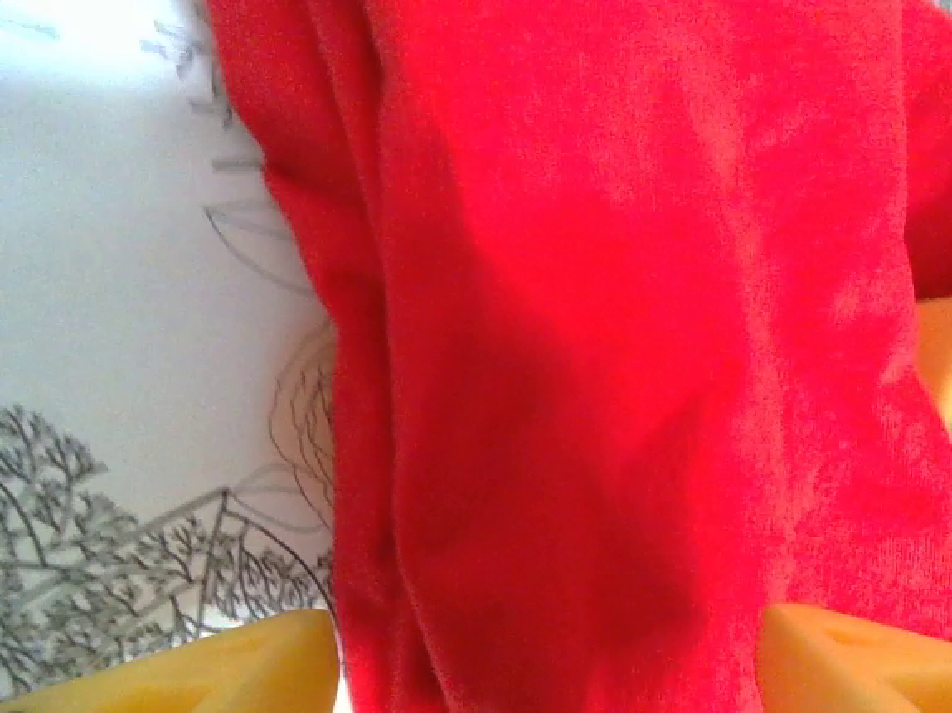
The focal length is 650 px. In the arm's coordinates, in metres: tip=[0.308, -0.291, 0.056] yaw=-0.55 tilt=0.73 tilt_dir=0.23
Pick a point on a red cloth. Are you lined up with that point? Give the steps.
Red cloth: pixel (551, 335)
Spot straight below the gripper: (519, 620)
Error right in the picture ≈ 0.004 m
Error up in the picture ≈ 0.045 m
Picture right, in the arm's axes = (cos(yaw), sin(yaw)) = (cos(-0.55), sin(-0.55)) = (0.853, -0.523)
Picture up, in the arm's axes = (-sin(yaw), cos(yaw)) = (0.523, 0.853)
Move = error right * picture right + error up * picture up = 0.004 * (0.853, -0.523) + 0.045 * (0.523, 0.853) = (0.027, 0.036) m
New position = tip + move = (0.308, -0.291) + (0.027, 0.036) = (0.335, -0.255) m
Length of the move = sqrt(0.027^2 + 0.036^2) = 0.045 m
Lined up (within 0.02 m)? 0.045 >= 0.02, so no
